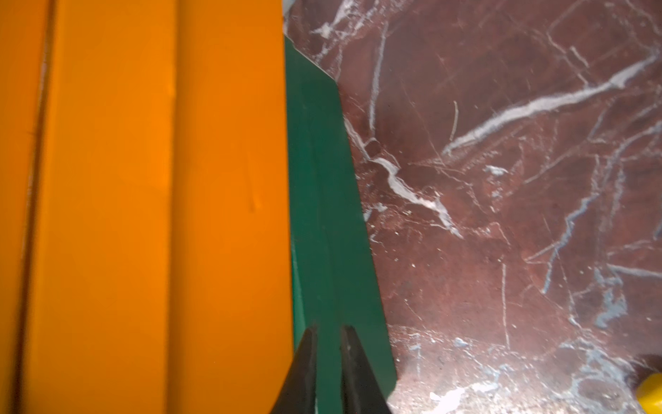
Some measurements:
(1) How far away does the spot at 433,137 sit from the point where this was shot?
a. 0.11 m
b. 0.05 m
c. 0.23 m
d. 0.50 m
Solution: c
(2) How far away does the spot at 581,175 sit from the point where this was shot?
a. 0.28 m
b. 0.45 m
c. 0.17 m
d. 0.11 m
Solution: c
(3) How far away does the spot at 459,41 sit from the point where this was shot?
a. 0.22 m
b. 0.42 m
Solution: a
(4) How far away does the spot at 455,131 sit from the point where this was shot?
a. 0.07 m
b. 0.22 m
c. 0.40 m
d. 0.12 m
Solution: b
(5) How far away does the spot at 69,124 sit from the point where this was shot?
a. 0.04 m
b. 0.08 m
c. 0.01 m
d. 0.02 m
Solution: b
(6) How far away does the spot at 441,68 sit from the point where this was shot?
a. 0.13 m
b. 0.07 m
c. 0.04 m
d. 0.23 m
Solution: d
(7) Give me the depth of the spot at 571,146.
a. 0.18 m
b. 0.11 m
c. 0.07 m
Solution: a
